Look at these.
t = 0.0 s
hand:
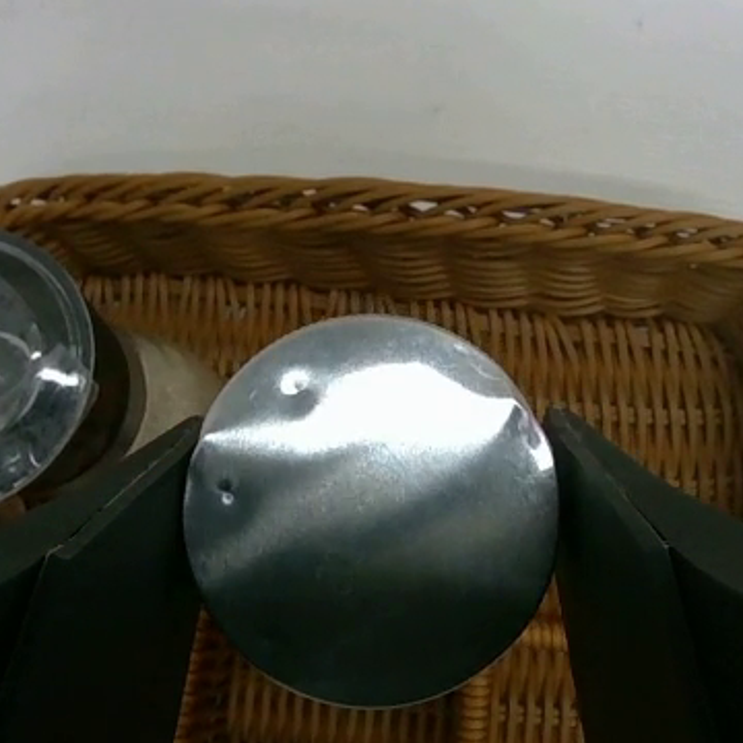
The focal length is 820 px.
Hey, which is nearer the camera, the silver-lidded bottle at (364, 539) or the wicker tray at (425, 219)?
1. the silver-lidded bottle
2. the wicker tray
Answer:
1
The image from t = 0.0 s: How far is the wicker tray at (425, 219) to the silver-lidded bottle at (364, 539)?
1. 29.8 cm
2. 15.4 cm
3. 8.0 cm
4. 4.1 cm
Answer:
2
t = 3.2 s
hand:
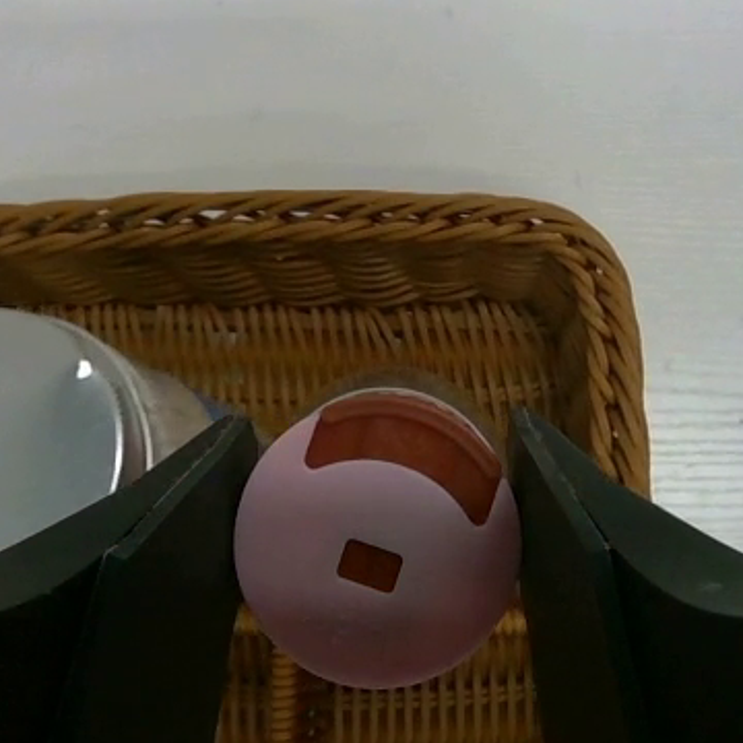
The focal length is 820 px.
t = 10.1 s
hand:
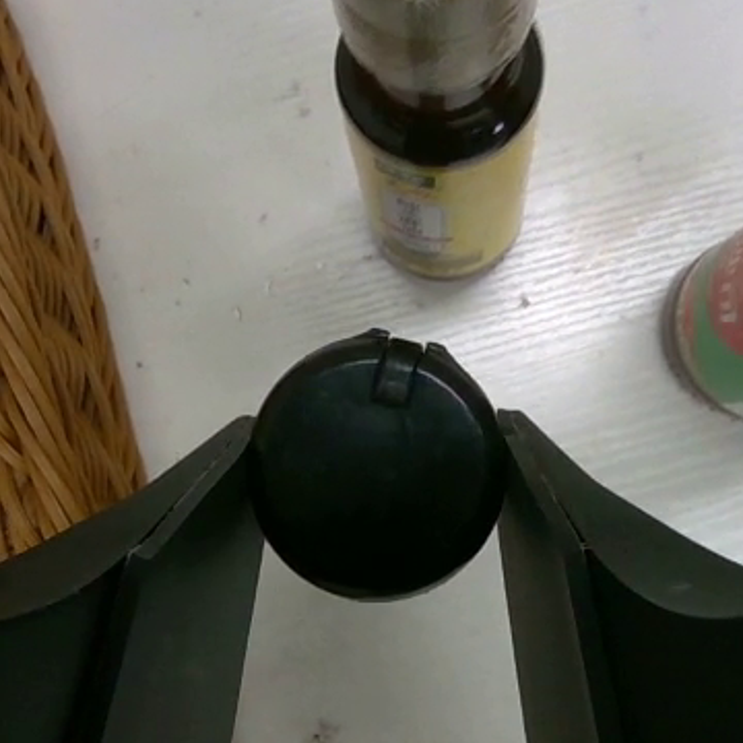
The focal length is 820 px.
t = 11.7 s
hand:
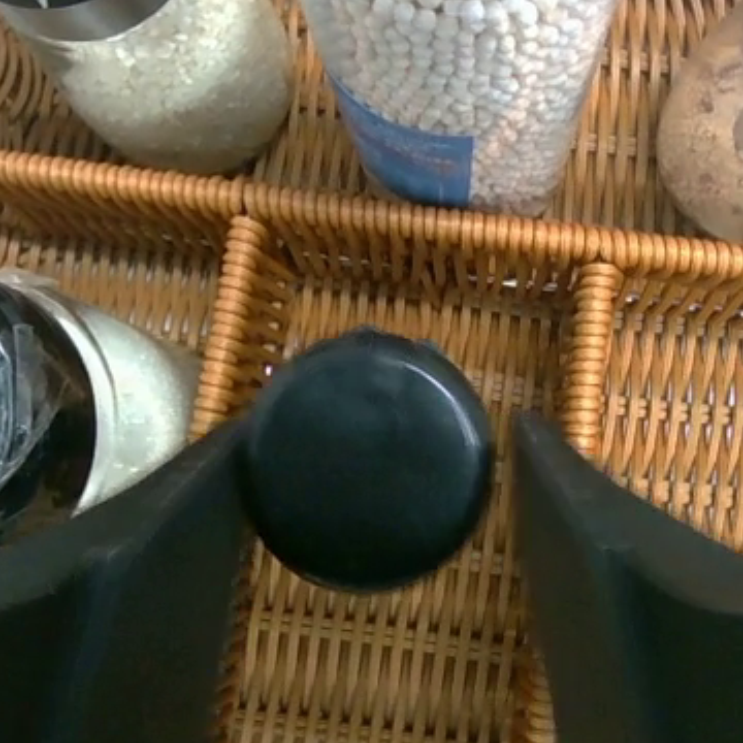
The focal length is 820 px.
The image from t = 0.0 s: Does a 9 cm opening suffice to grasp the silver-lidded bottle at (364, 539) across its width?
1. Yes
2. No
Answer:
1
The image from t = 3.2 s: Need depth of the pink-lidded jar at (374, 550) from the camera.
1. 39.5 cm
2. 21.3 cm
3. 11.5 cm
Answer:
3
